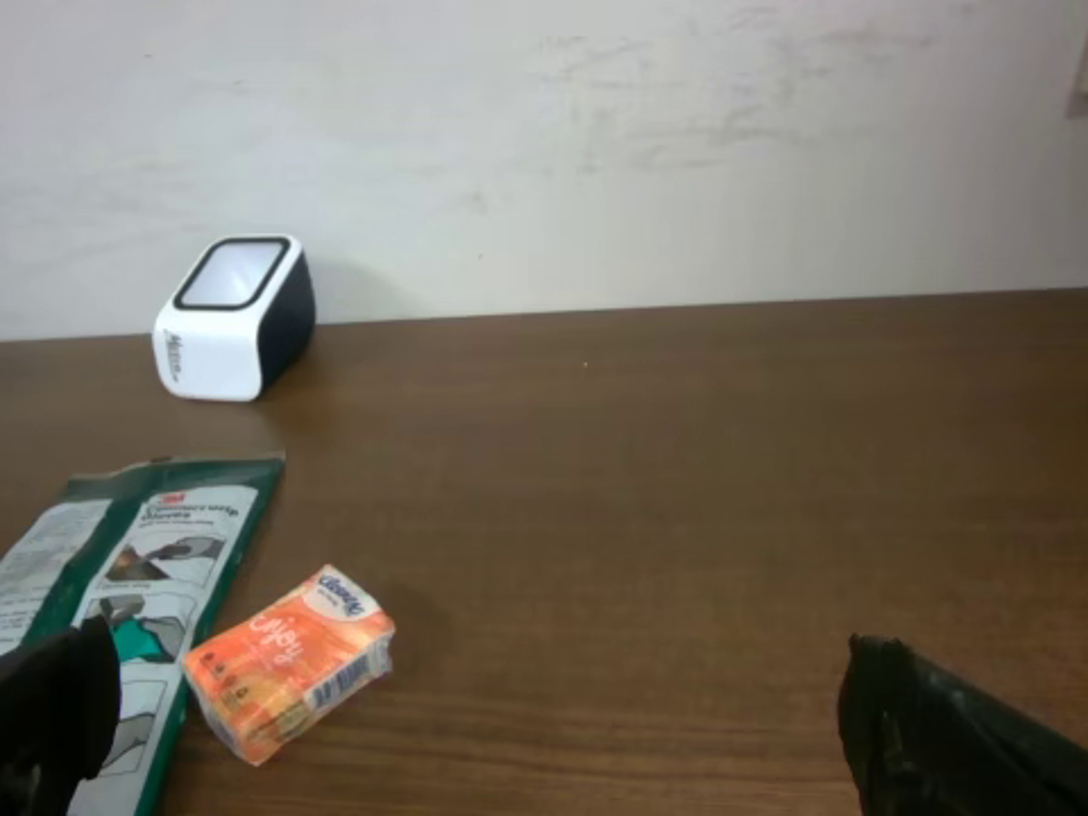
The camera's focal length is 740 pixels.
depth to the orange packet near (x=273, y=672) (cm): 28.2
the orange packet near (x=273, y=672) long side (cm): 7.5
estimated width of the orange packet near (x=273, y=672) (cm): 4.7
